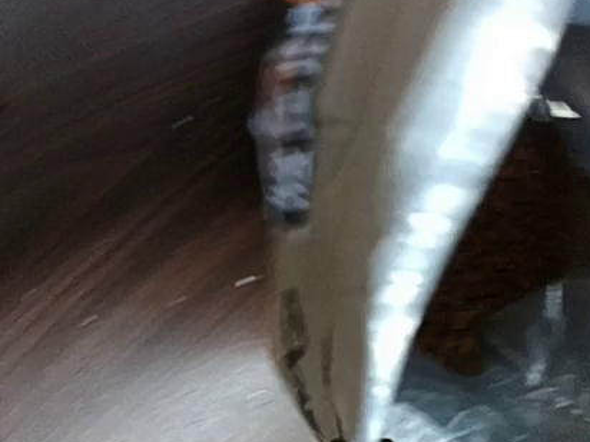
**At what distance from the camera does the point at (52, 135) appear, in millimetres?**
approx. 205mm

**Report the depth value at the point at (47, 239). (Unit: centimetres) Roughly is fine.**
approx. 20cm

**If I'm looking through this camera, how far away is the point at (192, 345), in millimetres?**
approx. 230mm

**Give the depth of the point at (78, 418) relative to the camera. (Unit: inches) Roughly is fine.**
approx. 8in

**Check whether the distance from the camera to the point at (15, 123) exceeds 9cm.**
yes

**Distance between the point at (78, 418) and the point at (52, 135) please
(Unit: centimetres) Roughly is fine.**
approx. 13cm

